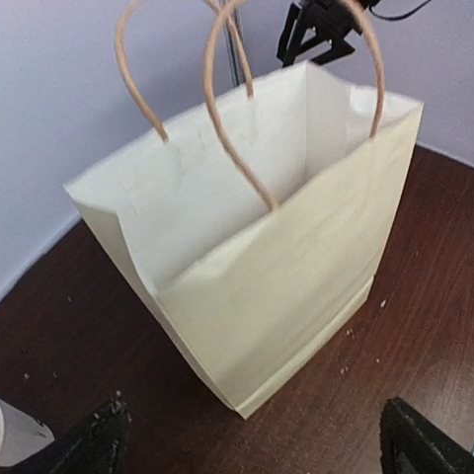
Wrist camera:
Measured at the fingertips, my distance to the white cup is 33.5 cm.
